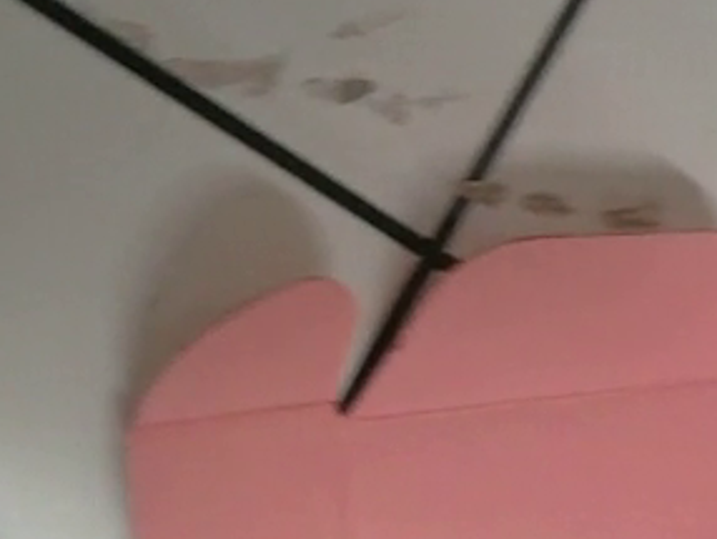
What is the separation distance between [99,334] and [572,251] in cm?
9.2

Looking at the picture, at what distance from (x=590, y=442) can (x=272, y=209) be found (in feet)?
0.266

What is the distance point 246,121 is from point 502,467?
0.273 ft

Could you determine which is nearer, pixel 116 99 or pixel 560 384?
pixel 116 99

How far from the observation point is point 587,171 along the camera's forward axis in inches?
7.95

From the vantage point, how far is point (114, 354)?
0.177 meters

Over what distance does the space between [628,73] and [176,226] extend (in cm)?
9.6

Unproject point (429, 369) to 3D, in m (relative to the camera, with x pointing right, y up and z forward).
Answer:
(0.014, -0.020, 0.193)

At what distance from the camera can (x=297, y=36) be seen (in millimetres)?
185

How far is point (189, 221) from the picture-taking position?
180mm

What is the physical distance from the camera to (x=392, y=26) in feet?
0.623

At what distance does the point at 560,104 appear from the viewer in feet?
0.655

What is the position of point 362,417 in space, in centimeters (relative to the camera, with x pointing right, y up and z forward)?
(0.1, -2.8, 19.0)

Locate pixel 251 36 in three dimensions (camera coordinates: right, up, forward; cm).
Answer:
(-1.8, 4.1, 18.3)

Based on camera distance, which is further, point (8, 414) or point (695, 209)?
point (695, 209)

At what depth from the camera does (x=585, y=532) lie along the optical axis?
203mm

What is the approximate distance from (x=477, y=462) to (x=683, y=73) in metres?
0.093

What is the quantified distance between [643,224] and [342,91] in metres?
0.069

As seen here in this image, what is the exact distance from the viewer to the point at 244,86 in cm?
18.3

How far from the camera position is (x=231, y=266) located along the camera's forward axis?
182mm

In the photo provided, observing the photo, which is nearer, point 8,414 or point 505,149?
point 8,414
